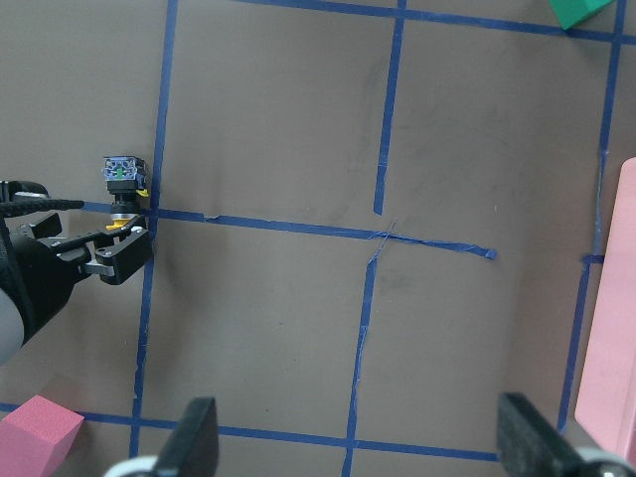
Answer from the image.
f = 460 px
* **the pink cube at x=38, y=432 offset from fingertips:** left: 29.8 cm, down: 16.7 cm and forward: 28.2 cm
